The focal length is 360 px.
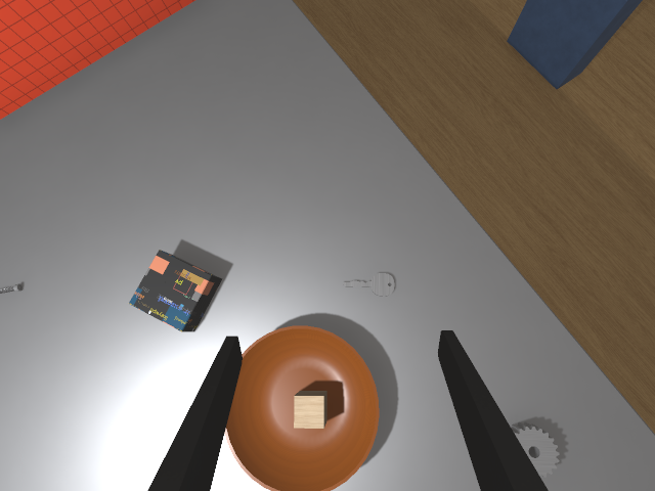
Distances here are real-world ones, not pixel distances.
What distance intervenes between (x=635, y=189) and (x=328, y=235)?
1.411 metres

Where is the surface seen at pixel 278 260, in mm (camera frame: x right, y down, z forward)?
(-58, 18, 425)

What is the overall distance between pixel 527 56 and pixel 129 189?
1.583 m

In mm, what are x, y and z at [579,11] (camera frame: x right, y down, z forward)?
(815, -755, 1155)

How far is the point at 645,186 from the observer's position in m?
1.283

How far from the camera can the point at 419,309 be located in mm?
397

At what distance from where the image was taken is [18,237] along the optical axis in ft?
1.530

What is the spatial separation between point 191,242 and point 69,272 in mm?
161

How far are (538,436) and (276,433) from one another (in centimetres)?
25.8

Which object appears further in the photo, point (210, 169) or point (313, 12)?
point (313, 12)

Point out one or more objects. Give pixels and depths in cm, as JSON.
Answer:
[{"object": "block", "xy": [310, 409], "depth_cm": 35.2}, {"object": "bowl", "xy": [271, 410], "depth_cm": 38.3}, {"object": "bolt", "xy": [12, 288], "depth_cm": 44.2}, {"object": "gear", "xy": [538, 446], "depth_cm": 33.9}, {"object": "box", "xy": [175, 292], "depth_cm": 39.5}]

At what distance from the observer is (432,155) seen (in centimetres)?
138.9

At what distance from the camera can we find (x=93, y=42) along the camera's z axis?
500mm

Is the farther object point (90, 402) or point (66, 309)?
point (66, 309)

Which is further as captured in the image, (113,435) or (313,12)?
(313,12)

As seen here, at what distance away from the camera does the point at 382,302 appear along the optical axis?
402mm

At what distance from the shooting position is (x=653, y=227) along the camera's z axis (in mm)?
1248

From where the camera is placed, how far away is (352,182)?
1.442ft
